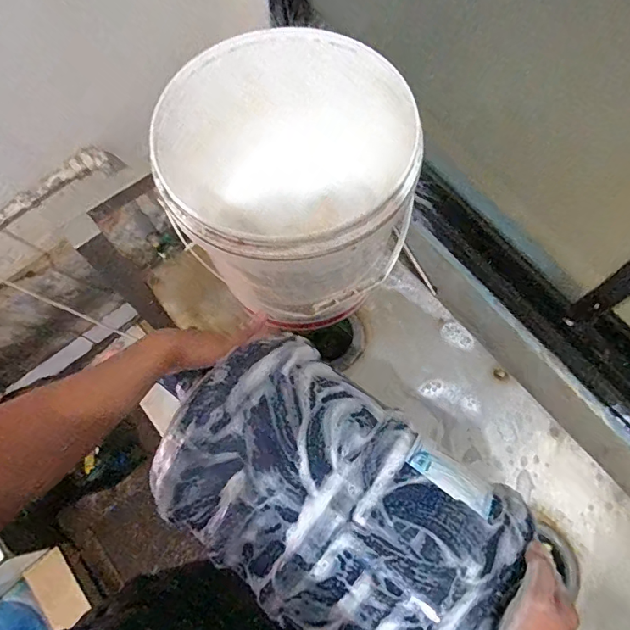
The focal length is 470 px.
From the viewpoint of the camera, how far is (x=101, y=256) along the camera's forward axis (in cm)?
123.1

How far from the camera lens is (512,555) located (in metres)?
0.424

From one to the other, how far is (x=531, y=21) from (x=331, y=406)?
0.604 metres

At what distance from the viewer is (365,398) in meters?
0.529

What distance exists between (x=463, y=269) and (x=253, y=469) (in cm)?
54.1

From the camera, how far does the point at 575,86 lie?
25.97 inches

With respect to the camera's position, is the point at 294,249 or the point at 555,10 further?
the point at 555,10

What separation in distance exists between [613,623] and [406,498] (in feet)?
1.446

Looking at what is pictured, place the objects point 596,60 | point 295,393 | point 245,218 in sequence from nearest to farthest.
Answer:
point 295,393 → point 596,60 → point 245,218

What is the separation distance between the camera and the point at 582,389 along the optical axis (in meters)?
0.742

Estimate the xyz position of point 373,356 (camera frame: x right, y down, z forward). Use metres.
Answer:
(0.099, 0.070, 0.791)

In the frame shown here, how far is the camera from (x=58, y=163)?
100.4 centimetres

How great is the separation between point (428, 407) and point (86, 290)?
0.997 meters

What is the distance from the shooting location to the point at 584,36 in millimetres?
631

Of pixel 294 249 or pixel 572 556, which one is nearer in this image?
pixel 294 249

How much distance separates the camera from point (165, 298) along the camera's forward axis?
2.662ft

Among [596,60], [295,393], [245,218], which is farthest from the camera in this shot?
[245,218]

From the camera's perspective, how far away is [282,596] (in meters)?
0.442

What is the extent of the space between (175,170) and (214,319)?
244 millimetres

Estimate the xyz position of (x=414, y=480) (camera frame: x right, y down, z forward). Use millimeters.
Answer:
(98, 163, 459)

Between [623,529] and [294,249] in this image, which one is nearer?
[294,249]

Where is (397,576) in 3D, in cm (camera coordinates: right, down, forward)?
(7.4, 23.4, 41.7)

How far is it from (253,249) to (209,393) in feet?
0.509
